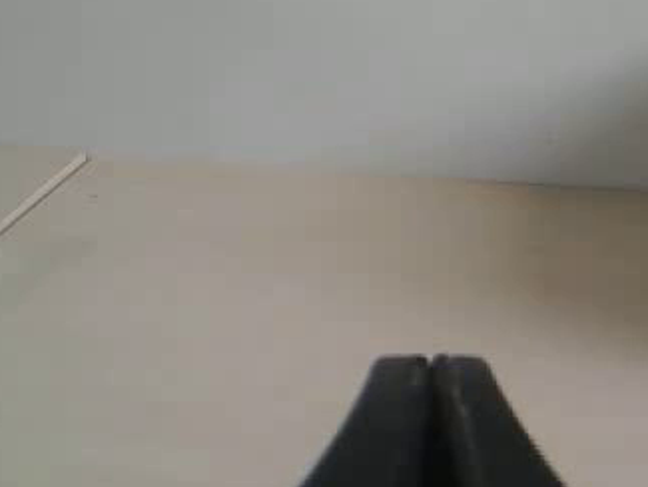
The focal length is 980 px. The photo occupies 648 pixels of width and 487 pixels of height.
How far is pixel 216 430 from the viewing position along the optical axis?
0.47m

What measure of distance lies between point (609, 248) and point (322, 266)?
17.8 centimetres

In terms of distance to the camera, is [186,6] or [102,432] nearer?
[102,432]

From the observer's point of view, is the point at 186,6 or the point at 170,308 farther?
the point at 186,6

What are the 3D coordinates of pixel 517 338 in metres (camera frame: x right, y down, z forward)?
(0.102, 0.050, 0.517)

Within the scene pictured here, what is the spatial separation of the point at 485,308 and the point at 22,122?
1.329 feet

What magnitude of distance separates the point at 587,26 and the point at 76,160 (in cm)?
39.0

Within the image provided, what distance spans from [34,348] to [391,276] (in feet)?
0.64

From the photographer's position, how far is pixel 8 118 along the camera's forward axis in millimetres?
766

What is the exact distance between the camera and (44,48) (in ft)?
2.39

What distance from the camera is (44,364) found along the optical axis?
20.64 inches

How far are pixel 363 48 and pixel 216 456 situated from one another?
0.32 meters

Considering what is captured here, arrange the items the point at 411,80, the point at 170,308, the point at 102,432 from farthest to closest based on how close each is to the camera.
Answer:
the point at 411,80 → the point at 170,308 → the point at 102,432

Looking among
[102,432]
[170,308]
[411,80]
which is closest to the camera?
[102,432]

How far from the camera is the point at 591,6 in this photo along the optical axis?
61.0cm

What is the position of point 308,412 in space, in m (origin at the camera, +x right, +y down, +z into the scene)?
(-0.007, 0.079, 0.475)

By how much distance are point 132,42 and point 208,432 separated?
341 mm

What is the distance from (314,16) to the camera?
0.66m

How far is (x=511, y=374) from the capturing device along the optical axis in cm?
48.9

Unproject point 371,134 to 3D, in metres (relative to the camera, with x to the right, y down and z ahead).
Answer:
(0.034, -0.078, 0.697)

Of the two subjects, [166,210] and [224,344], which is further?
[166,210]

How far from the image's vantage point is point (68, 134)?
0.76 meters

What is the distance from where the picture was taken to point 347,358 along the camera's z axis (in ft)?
1.68
